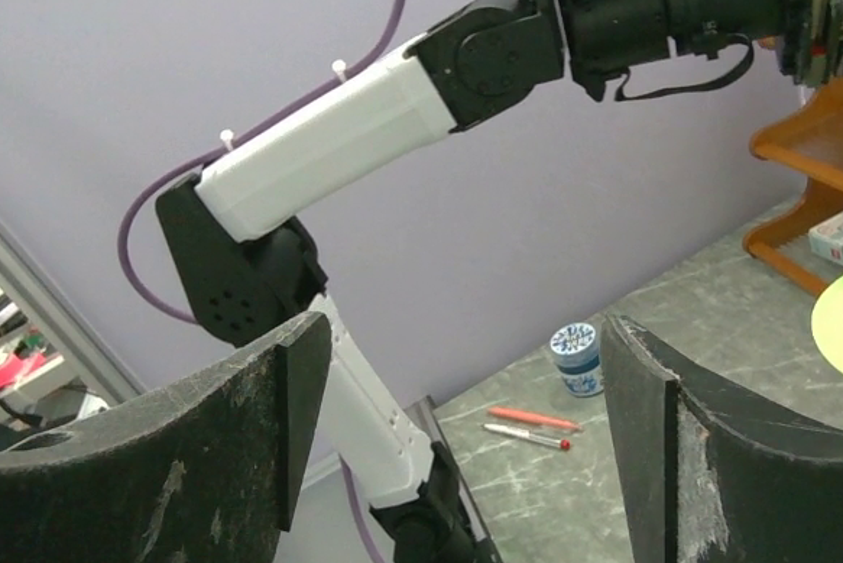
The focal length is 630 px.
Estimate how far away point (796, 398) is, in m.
0.65
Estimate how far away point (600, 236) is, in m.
0.91
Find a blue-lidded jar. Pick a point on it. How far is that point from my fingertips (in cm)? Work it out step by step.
Where the fingertips would meet: at (464, 331), depth ≈ 14.9 cm
Blue-lidded jar: at (573, 342), depth ≈ 76.9 cm
Ahead = object depth − fingertip depth = 76.9 − 14.9 = 62.0 cm
Right of the fingertips ≈ 11.0 cm
Down from the fingertips ≈ 9.2 cm
Straight-line distance = √(ahead² + right² + down²) = √(62.0² + 11.0² + 9.2²) = 63.6 cm
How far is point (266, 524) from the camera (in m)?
0.11
